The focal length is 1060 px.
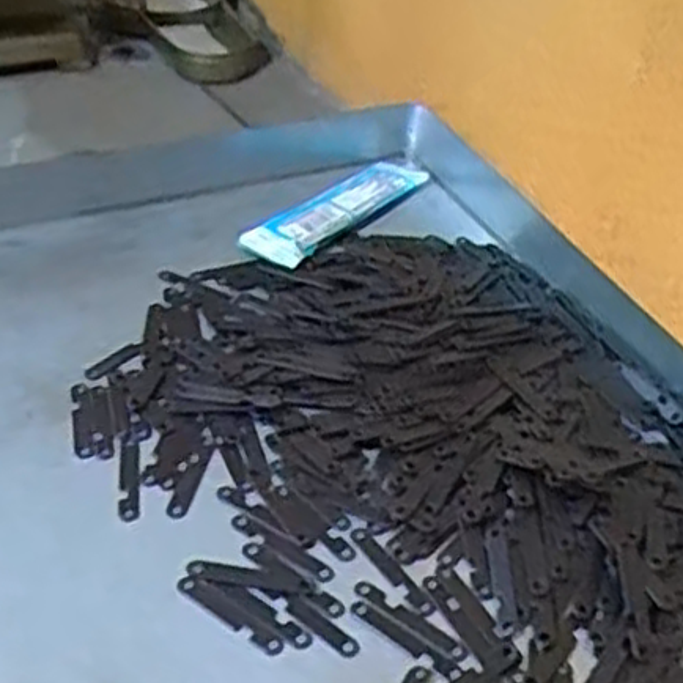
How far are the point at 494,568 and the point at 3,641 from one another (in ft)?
0.632

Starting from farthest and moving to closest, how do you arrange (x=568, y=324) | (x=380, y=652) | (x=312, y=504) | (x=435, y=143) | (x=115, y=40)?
1. (x=115, y=40)
2. (x=435, y=143)
3. (x=568, y=324)
4. (x=312, y=504)
5. (x=380, y=652)

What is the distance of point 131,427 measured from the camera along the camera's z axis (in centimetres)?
50.3

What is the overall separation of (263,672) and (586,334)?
0.261 m

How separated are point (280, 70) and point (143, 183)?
6.857 feet

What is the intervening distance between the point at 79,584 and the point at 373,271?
0.828 feet

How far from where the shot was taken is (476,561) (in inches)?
17.25

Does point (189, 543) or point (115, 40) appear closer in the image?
point (189, 543)

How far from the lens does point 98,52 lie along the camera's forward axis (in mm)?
2377

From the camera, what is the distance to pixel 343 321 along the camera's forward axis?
22.10 inches

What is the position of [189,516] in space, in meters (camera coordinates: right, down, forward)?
(-0.064, 0.075, 0.457)

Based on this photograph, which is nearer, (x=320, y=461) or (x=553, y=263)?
(x=320, y=461)

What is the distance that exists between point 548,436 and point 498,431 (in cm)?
2.3

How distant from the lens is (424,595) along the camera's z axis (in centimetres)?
42.6

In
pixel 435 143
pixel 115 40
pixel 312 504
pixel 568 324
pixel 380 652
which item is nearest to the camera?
pixel 380 652

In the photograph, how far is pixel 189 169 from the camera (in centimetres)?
65.5

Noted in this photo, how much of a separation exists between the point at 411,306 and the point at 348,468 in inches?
4.74

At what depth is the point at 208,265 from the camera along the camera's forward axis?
0.603 metres

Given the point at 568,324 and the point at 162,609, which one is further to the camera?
the point at 568,324

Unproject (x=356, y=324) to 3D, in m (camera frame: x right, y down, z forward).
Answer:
(0.008, -0.009, 0.559)

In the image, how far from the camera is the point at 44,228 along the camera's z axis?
628 mm

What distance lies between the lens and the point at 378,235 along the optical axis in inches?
25.21

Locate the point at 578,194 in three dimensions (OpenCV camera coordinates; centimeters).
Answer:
(42.8, -26.6, 189.1)
